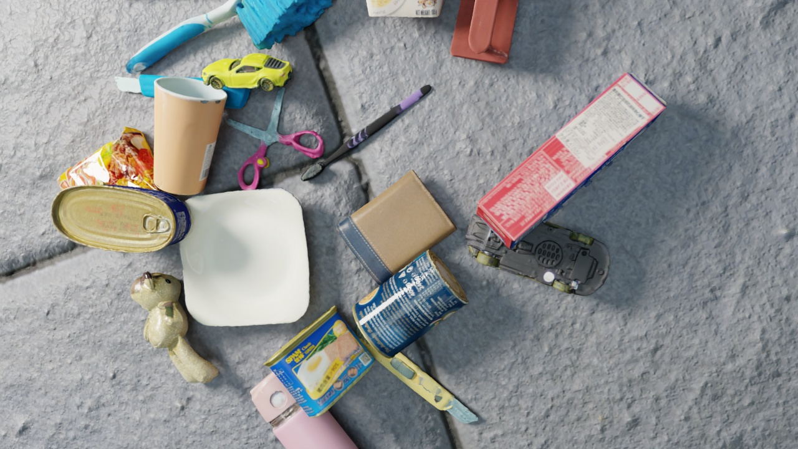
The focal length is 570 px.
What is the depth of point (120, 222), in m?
0.645
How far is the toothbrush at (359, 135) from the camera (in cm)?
66.9
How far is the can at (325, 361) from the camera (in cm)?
66.0
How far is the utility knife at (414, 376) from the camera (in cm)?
68.6
